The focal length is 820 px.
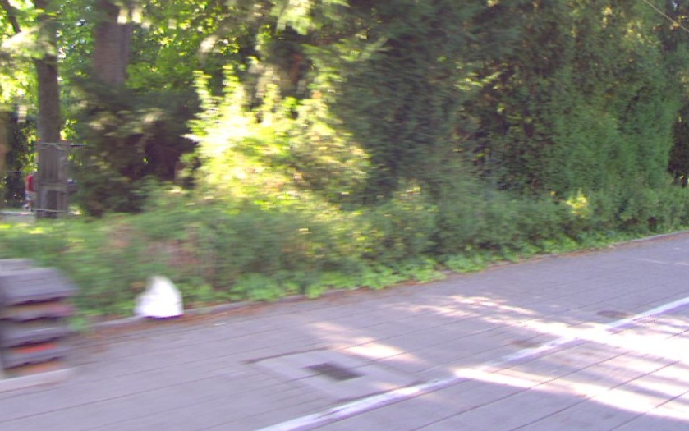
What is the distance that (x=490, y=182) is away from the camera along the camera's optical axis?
10.9m

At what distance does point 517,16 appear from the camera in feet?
35.3

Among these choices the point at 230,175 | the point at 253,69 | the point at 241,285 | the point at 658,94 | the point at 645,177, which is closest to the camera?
the point at 241,285

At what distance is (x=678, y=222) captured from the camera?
1597cm

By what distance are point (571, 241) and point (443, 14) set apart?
422 cm

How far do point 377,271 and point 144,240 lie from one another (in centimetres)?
277

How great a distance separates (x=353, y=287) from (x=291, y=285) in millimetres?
656

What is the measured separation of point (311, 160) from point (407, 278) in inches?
58.8

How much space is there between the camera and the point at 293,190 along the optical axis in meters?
8.78

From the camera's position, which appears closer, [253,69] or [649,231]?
[253,69]

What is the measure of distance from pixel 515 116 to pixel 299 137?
5.22 metres

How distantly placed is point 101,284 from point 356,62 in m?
3.51

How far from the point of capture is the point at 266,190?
9.30 m

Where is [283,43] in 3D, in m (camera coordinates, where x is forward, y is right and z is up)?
(9.57, -0.72, 1.95)

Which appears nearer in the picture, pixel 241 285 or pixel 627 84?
pixel 241 285

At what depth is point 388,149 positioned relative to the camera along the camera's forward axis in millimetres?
9076

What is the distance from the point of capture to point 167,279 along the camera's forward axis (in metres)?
6.16

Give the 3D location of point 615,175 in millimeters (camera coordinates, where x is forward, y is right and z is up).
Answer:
(14032, 4306, 653)

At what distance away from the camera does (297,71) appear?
9.57m

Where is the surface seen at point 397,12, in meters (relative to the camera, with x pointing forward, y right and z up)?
(8.62, 0.54, 2.04)

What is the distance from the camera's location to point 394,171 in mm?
9477

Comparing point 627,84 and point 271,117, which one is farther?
point 627,84

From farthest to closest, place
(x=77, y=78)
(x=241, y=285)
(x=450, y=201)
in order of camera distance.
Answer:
(x=77, y=78) → (x=450, y=201) → (x=241, y=285)
